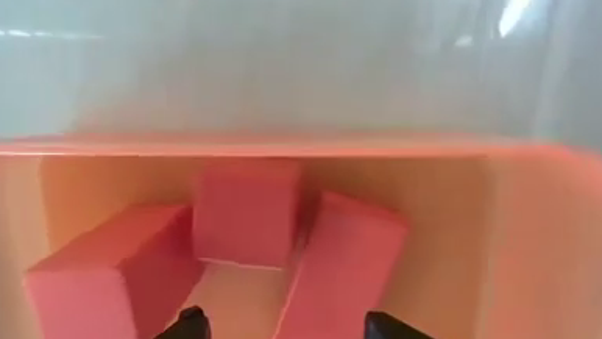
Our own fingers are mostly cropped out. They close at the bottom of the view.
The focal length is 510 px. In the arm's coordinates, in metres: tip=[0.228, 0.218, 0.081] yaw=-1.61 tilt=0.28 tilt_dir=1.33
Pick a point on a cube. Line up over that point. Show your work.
Cube: at (247, 191)
Spot straight below the gripper: (322, 254)
Offset right in the picture ≈ -0.020 m
Offset up in the picture ≈ 0.021 m
Picture right, in the arm's axes = (cos(yaw), sin(yaw)) = (cos(-1.61), sin(-1.61)) = (-0.039, -0.999)
Picture up, in the arm's axes = (-sin(yaw), cos(yaw)) = (0.999, -0.039)
Move = offset right * picture right + offset up * picture up = -0.020 * (-0.039, -0.999) + 0.021 * (0.999, -0.039) = (0.022, 0.019) m
Goal = tip + move = (0.228, 0.218) + (0.022, 0.019) = (0.250, 0.237) m
Distance to move = sqrt(0.022^2 + 0.019^2) = 0.029 m
Lined up before moving (within 0.02 m)? 0.029 >= 0.02, so no
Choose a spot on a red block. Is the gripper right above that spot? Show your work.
Red block: at (348, 261)
Spot straight below the gripper: (322, 254)
Offset right in the picture ≈ 0.008 m
Offset up in the picture ≈ -0.003 m
Picture right, in the arm's axes = (cos(yaw), sin(yaw)) = (cos(-1.61), sin(-1.61)) = (-0.039, -0.999)
Picture up, in the arm's axes = (-sin(yaw), cos(yaw)) = (0.999, -0.039)
Move = offset right * picture right + offset up * picture up = 0.008 * (-0.039, -0.999) + (-0.003) * (0.999, -0.039) = (-0.003, -0.008) m
Goal = tip + move = (0.228, 0.218) + (-0.003, -0.008) = (0.225, 0.210) m
Distance to move = sqrt((-0.003)^2 + (-0.008)^2) = 0.009 m
Lined up (within 0.02 m)? 0.009 < 0.02, so yes
